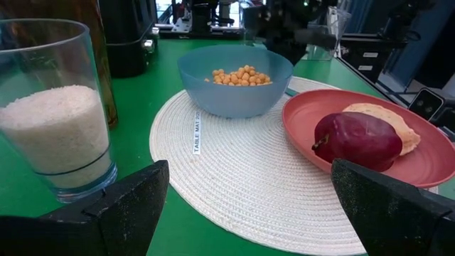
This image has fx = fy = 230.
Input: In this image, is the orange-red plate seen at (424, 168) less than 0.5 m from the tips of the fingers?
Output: Yep.
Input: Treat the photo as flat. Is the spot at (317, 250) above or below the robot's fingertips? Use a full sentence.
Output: In the photo, the spot at (317, 250) is below the robot's fingertips.
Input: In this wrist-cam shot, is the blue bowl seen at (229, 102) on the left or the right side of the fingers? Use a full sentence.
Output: Relative to the gripper, the blue bowl seen at (229, 102) is on the left.
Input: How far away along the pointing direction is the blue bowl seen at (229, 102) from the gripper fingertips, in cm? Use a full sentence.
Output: Looking down the gripper's axis, the fingertips are behind the blue bowl seen at (229, 102) by 20.1 cm.
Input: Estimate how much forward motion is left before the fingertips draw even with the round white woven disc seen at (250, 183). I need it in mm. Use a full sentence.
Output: Only counting the approach direction, the round white woven disc seen at (250, 183) is forward of the fingertip plane by 118 mm.
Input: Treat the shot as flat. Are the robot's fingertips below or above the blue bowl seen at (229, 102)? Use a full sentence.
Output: In the shot, the robot's fingertips are below the blue bowl seen at (229, 102).
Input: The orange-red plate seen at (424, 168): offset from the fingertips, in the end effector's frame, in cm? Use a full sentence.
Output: In the tool frame, the offset from the fingertips to the orange-red plate seen at (424, 168) is 21.2 cm right, 7.4 cm down and 13.4 cm forward.
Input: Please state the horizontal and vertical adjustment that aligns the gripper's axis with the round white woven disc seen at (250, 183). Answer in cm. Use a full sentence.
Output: The sideways and vertical offset from the gripper's axis to the round white woven disc seen at (250, 183) is 1.2 cm right and 8.4 cm down.
